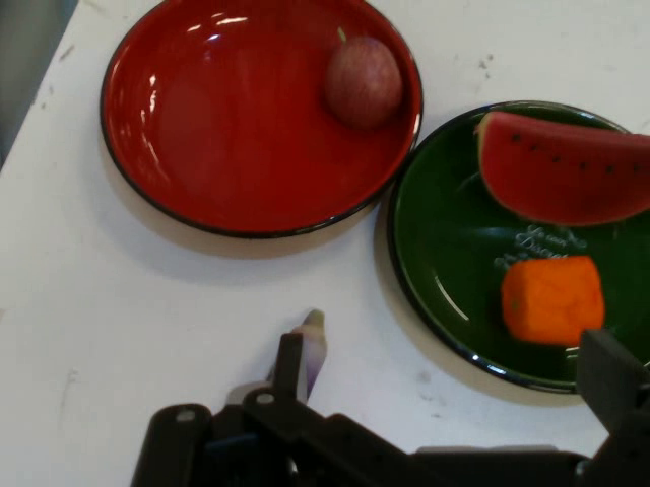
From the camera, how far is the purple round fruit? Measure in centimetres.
~45.7 centimetres
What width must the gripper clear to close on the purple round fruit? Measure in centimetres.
~5.9 centimetres
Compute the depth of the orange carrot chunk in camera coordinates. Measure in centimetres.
~38.6 centimetres
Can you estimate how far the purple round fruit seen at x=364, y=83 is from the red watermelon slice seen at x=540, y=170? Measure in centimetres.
~14.2 centimetres
